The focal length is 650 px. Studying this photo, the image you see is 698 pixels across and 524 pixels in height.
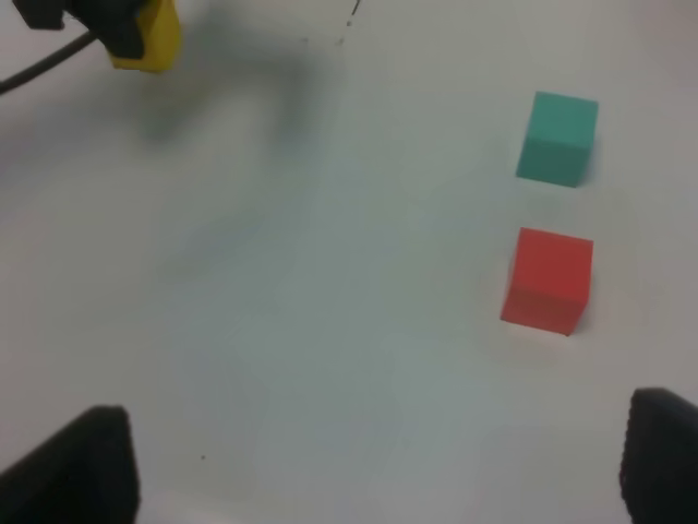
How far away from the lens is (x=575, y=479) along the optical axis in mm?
321

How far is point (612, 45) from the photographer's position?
50.9cm

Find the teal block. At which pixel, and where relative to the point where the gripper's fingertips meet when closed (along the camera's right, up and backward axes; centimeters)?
(556,138), offset (12.4, 10.9, -28.7)

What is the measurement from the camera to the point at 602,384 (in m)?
0.35

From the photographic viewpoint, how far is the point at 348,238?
0.41 metres

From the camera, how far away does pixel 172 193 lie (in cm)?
43.5

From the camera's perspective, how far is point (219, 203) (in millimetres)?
429

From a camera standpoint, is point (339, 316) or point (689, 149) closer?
point (339, 316)

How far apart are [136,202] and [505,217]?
9.37 inches

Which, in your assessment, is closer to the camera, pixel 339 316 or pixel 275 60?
pixel 339 316

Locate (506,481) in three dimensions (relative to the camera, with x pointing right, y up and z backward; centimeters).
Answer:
(7.8, -10.5, -32.2)

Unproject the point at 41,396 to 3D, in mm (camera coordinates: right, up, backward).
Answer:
(-162, -70, -354)

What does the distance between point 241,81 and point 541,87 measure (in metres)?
0.22

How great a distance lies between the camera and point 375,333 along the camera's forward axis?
37.1cm

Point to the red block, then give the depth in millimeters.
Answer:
(548,280), 349 millimeters

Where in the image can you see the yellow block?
(148, 37)

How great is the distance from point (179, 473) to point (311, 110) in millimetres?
268

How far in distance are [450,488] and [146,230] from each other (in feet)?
0.79

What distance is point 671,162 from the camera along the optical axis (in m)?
0.44

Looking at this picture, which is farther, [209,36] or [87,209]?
[209,36]
